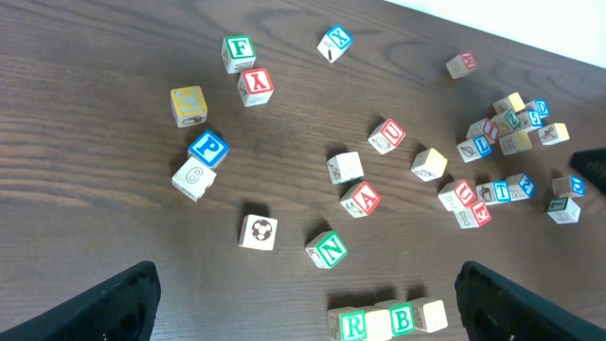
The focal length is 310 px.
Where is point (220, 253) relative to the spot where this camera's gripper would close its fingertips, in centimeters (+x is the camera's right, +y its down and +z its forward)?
(-8.6, 5.0, 21.8)

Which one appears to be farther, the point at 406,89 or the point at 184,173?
the point at 406,89

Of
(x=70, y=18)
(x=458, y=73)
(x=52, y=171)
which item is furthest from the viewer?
(x=458, y=73)

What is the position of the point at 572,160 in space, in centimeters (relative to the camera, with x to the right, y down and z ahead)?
(25.1, -1.0, 28.6)

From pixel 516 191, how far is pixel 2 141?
0.632 m

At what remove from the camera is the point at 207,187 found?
1.071ft

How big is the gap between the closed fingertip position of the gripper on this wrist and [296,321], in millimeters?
261

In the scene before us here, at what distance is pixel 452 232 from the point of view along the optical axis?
0.430 m

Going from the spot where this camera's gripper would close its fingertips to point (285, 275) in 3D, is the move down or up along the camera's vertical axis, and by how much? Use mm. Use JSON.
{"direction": "down", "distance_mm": 79}

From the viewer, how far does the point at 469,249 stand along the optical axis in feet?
1.420

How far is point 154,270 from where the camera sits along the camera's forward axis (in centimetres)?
9.7

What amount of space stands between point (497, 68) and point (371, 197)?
41.6cm

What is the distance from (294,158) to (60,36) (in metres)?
0.276

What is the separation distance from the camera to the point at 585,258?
0.519 metres

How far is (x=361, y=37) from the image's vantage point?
0.465 m

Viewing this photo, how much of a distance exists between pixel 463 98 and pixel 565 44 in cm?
34.5

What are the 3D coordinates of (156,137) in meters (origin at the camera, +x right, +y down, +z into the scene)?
(-0.156, -0.035, 0.320)

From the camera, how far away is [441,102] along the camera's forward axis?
19.33 inches

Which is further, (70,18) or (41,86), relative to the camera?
(70,18)

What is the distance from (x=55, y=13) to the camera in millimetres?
317

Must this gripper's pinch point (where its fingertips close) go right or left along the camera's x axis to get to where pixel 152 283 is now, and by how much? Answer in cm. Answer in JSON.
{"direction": "left", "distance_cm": 4.7}

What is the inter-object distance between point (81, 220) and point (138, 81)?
0.498ft

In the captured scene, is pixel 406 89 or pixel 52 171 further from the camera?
pixel 406 89

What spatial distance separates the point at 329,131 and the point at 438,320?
259mm

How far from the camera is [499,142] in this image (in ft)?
1.689

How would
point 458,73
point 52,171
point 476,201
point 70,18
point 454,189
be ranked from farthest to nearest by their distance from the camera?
point 458,73, point 476,201, point 454,189, point 70,18, point 52,171

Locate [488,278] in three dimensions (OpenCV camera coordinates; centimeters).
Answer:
(4.8, 2.8, 8.0)
